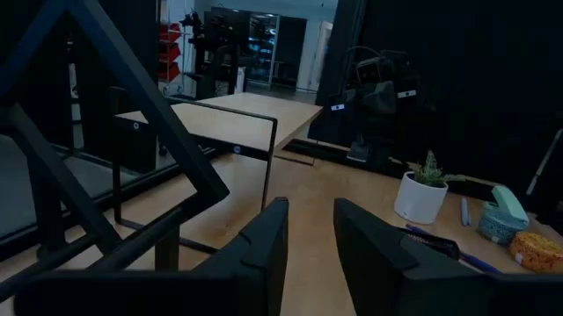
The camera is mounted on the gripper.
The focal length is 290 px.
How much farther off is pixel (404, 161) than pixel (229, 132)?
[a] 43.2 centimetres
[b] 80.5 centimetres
a
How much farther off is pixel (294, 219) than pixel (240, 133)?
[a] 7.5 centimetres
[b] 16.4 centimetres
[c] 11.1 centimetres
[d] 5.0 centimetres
c
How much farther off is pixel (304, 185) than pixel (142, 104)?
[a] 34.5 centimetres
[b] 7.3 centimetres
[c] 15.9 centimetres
a
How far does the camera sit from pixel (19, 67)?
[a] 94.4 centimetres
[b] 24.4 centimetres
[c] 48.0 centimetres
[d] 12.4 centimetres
b
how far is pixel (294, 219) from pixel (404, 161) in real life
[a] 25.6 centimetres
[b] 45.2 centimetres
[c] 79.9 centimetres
b
